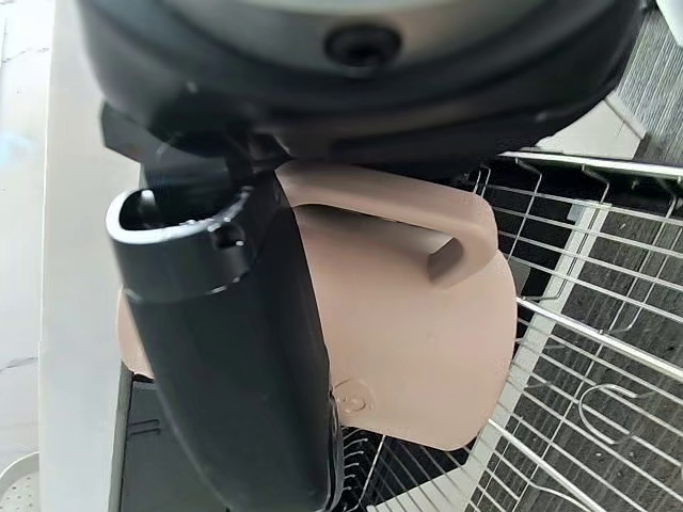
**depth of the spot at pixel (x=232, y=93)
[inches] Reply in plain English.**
The camera sees the spot at pixel (x=232, y=93) at a depth of 1.9 inches.

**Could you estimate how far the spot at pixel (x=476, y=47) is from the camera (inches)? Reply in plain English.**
The spot at pixel (x=476, y=47) sits 1.8 inches from the camera.

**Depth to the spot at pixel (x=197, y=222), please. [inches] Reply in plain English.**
The spot at pixel (x=197, y=222) appears at a camera distance of 2.0 inches.

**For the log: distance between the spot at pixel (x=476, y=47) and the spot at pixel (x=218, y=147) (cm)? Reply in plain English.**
The direct distance between the spot at pixel (x=476, y=47) and the spot at pixel (x=218, y=147) works out to 4.3 centimetres.

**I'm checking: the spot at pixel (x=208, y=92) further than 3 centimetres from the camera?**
Yep

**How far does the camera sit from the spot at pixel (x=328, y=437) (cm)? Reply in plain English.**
The camera sees the spot at pixel (x=328, y=437) at a depth of 8.4 centimetres.

